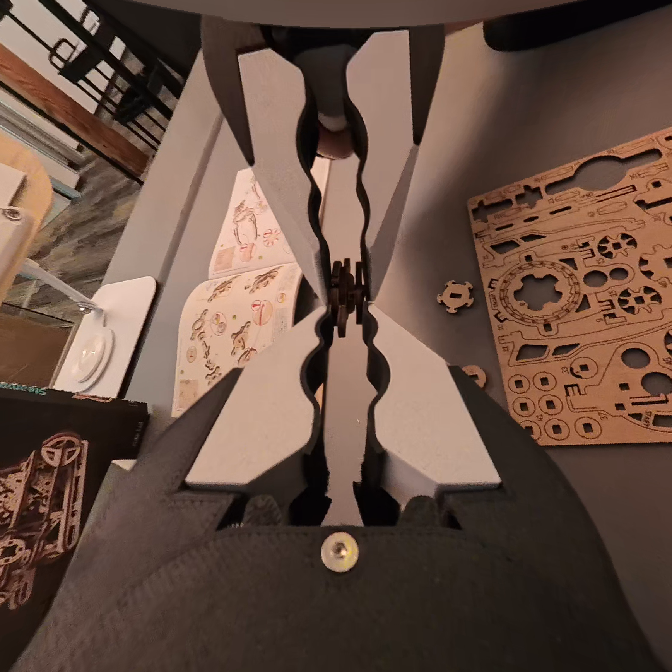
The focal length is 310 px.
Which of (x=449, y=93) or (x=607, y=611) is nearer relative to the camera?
(x=607, y=611)

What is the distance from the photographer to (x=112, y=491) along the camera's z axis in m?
0.270

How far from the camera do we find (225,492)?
0.213ft

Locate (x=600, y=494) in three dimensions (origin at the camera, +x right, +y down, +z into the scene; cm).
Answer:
(12.0, 7.2, 13.6)

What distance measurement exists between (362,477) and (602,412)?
131 millimetres

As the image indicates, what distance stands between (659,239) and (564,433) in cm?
11.2

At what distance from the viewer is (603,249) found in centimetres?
16.5

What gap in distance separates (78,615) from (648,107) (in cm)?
31.5

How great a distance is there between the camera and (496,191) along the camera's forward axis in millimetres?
208

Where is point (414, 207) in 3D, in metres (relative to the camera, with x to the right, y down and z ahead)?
(0.062, -0.102, 0.243)

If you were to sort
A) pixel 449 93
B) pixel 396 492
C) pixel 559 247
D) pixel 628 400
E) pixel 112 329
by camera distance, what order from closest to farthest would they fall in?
1. pixel 396 492
2. pixel 628 400
3. pixel 559 247
4. pixel 449 93
5. pixel 112 329

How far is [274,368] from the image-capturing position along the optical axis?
96 mm

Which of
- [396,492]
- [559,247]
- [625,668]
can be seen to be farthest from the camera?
[559,247]

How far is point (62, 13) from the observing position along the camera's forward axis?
4.299 ft

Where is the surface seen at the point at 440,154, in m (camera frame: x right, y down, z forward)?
(0.085, -0.146, 0.247)

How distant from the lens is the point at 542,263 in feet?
0.586

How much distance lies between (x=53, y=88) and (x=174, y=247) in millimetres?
2847

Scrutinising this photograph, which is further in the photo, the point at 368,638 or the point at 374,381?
the point at 374,381

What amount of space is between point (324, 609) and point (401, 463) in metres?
0.030

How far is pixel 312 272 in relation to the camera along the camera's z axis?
5.37 inches

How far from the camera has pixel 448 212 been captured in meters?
0.225

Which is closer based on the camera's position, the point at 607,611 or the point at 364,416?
the point at 607,611

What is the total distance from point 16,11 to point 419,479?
5.002 meters
